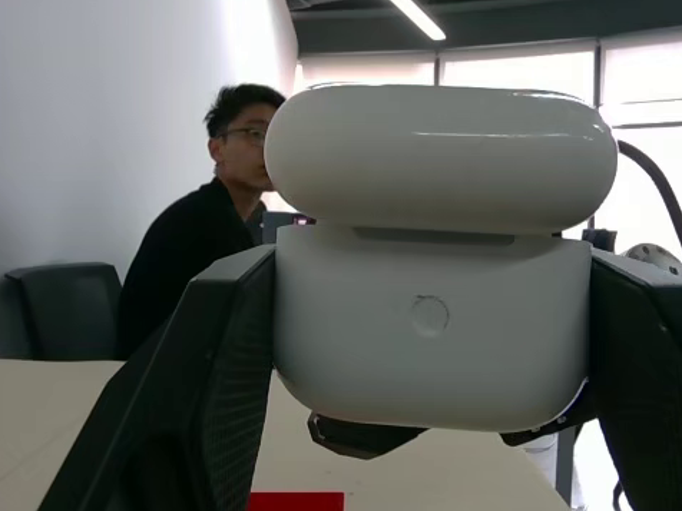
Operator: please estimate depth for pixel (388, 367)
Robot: 87 mm
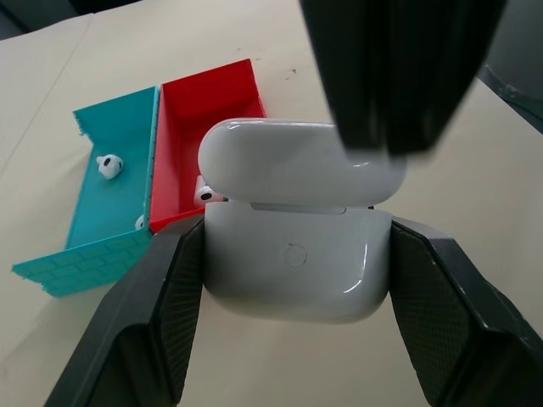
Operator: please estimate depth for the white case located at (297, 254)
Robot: 84 mm
